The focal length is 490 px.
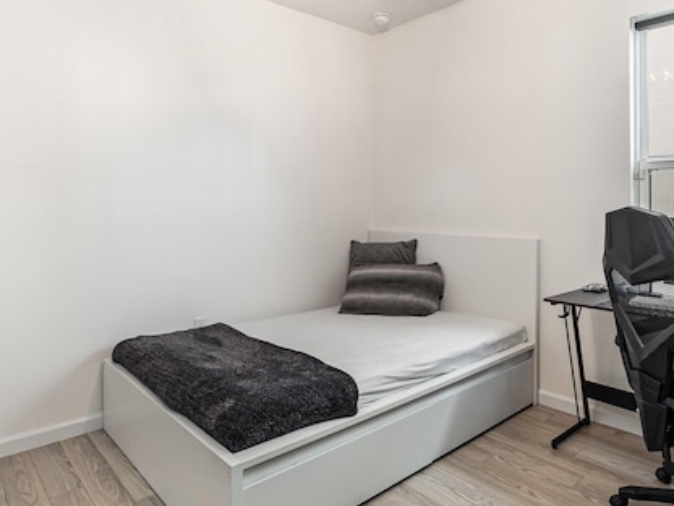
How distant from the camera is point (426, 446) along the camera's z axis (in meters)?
2.26

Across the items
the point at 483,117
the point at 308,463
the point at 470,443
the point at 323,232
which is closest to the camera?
the point at 308,463

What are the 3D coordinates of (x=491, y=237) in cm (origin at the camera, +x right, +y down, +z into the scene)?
(101, -10, 308)

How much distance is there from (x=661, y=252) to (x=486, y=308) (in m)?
1.67

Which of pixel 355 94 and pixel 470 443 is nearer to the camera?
pixel 470 443

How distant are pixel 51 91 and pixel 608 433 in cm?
339

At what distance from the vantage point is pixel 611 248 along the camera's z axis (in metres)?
1.69

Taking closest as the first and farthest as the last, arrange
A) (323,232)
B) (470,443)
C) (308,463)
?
(308,463) < (470,443) < (323,232)

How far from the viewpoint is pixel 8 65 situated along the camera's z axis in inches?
97.3

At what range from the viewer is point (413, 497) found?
6.78 ft

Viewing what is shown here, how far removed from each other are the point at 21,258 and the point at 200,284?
89cm

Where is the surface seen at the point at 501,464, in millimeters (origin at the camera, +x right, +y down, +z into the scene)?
(783, 993, 2276)

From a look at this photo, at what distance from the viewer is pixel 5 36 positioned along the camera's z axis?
8.05 ft

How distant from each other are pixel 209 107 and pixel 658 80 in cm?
258

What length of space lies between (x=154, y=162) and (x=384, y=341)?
1.65 metres

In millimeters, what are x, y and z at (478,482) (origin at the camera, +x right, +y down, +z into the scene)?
(630, 1002, 2134)

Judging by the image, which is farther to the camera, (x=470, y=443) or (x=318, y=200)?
(x=318, y=200)

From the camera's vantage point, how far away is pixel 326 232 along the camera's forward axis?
3.67 meters

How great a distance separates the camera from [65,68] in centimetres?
260

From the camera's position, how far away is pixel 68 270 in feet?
8.80

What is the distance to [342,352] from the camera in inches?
94.5

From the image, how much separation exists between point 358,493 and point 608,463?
1.22 metres

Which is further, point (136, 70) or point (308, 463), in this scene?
point (136, 70)
